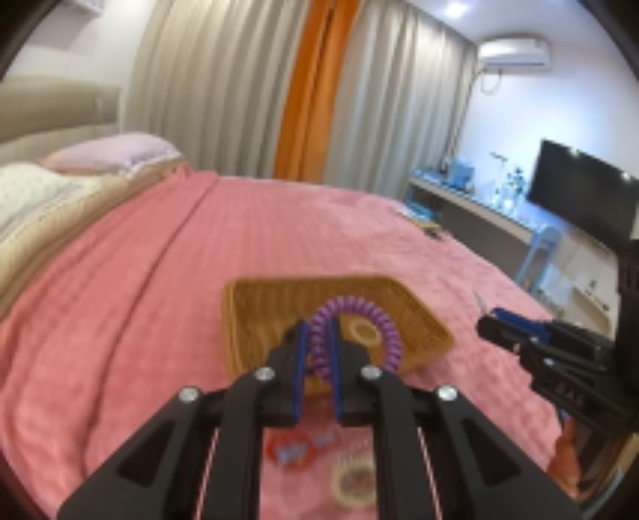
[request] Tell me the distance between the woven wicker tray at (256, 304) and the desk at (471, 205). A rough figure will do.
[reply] 167 cm or so.
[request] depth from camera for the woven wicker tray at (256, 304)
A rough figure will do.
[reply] 35 cm or so.
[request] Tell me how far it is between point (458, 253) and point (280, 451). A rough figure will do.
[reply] 89 cm
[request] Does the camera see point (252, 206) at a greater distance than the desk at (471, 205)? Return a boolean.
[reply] false
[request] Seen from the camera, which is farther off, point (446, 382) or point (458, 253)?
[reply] Point (458, 253) sits farther back.
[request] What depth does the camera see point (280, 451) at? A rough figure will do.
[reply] It's roughly 19 cm from the lens.
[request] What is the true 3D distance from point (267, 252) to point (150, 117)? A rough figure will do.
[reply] Somewhere around 191 cm.
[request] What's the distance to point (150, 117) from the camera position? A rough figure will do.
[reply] That's 138 cm.
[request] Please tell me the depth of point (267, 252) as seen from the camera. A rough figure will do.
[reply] Estimated at 55 cm.
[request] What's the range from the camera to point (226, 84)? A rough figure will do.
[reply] The camera is 142 cm from point (226, 84).
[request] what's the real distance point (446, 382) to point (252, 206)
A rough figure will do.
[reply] About 79 cm, straight-line.
